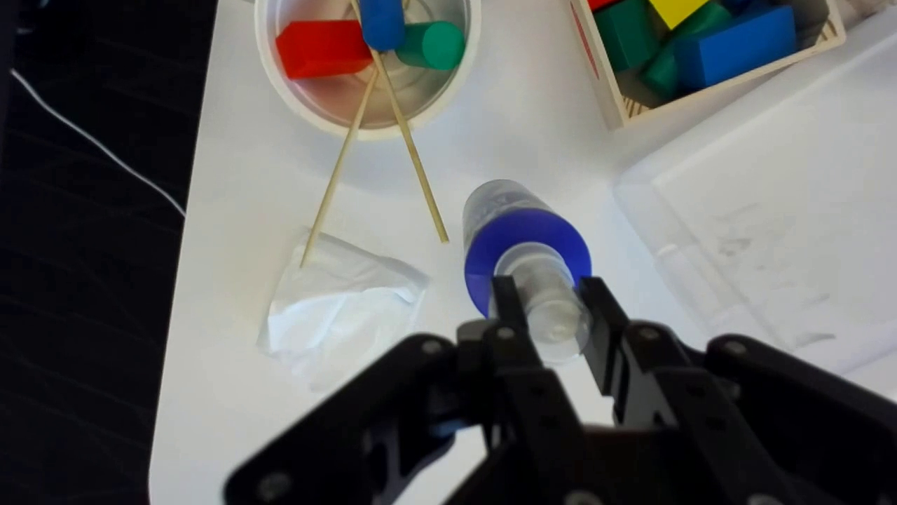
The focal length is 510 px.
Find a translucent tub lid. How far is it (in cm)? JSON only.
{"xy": [785, 210], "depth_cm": 36.4}
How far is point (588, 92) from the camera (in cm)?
37.7
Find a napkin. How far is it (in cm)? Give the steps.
Position in the image: (344, 315)
Opposite edges: (310, 390), (366, 251)
Span in pixels = √((366 − 310)² + (390 − 251)²) = 150 px
True span ≈ 13.2 cm
Depth = focal length × true span ÷ span in pixels = 510 × 13.2 ÷ 150 = 44.9 cm
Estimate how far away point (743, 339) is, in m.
0.122
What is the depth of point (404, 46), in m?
0.355
